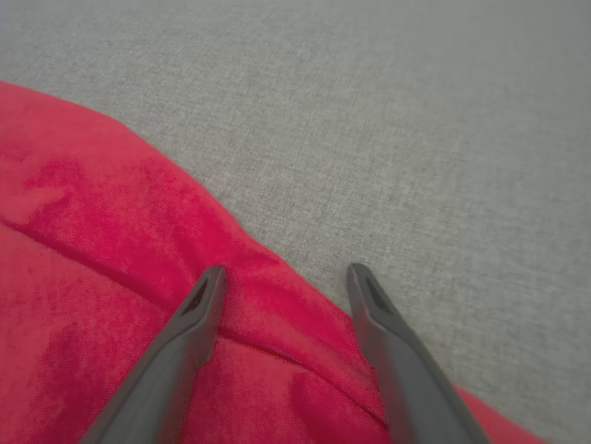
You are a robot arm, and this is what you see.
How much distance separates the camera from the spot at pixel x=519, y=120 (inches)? 4.7in.
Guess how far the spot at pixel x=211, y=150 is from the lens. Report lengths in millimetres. 131mm.
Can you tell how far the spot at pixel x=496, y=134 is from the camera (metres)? 0.116m.
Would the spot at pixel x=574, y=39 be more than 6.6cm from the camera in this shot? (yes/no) Yes.
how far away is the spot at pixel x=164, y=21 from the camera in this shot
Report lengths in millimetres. 191mm.
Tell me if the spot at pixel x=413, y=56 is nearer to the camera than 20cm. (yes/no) Yes.
